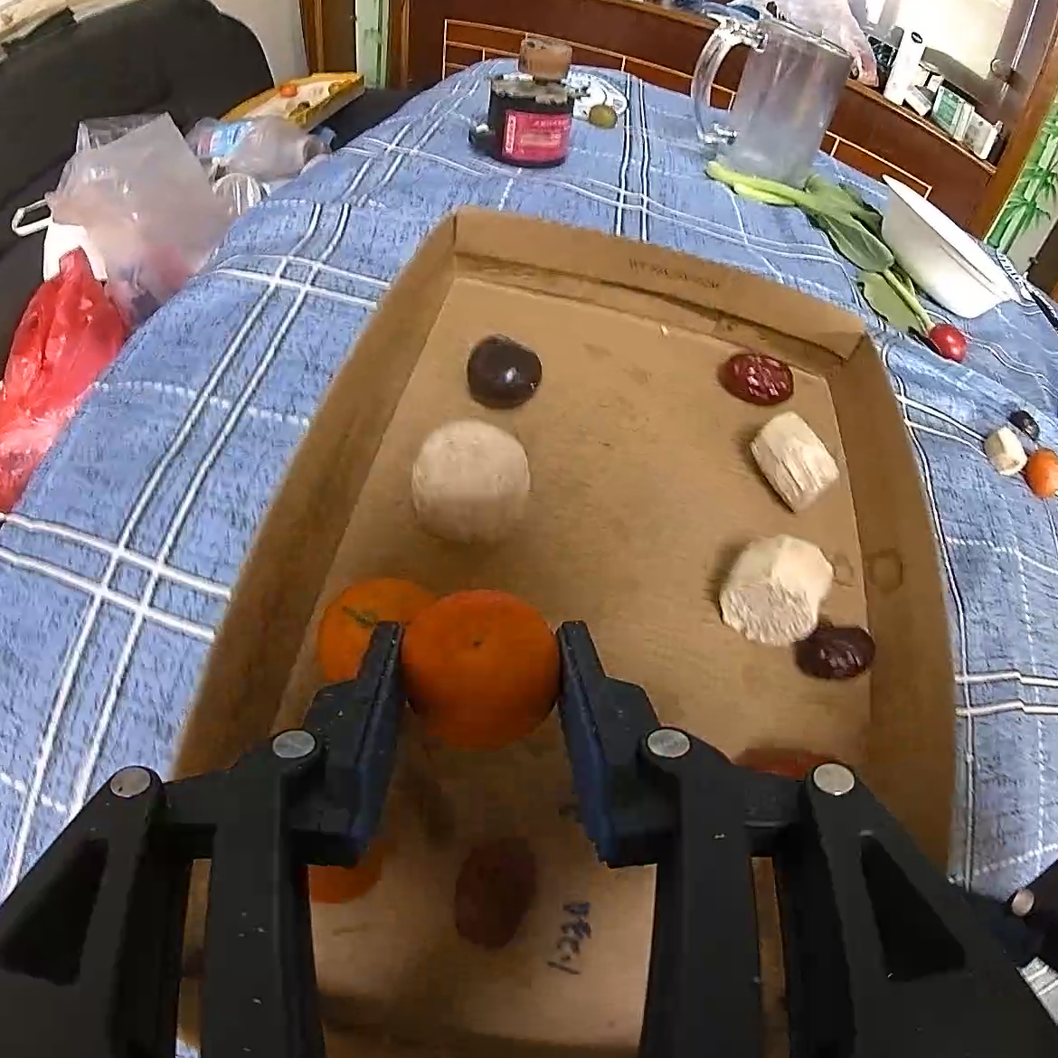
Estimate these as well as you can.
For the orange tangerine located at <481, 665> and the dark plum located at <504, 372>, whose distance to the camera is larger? I think the dark plum.
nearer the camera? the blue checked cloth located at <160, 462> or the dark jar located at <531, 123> The blue checked cloth, by the look of it.
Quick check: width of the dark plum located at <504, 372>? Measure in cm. Close to 2.7 cm.
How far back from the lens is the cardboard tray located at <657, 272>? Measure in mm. It's roughly 223 mm from the lens.
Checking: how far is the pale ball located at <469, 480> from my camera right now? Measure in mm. That's 155 mm.
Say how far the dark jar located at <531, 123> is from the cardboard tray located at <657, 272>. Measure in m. I'd say 0.169 m.
